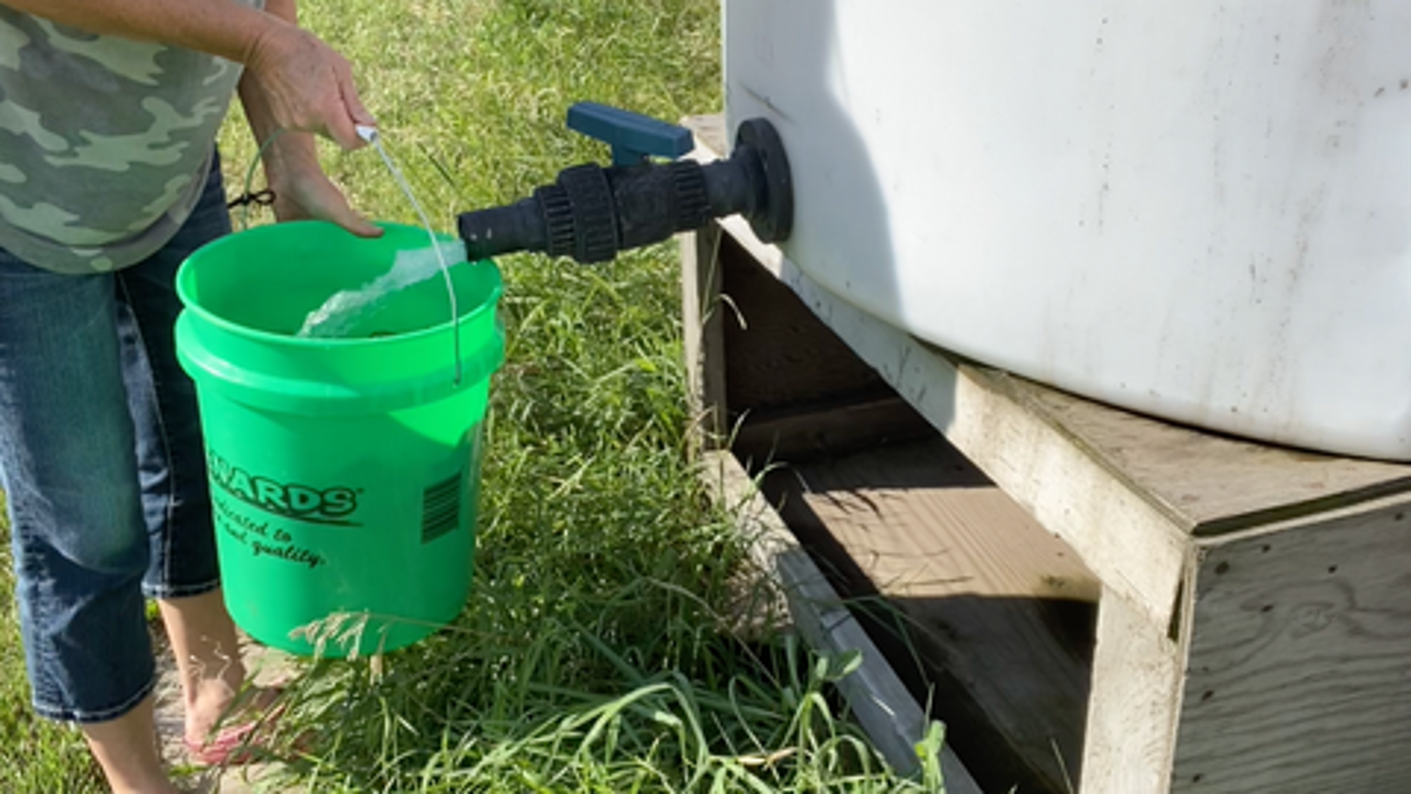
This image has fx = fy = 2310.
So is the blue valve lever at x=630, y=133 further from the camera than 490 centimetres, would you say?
no

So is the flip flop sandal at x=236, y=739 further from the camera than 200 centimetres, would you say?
yes

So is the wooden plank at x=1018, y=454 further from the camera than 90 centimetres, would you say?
yes

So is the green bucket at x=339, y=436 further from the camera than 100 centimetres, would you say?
yes

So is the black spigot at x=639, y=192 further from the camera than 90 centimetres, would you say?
yes

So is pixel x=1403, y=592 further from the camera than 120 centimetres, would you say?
yes

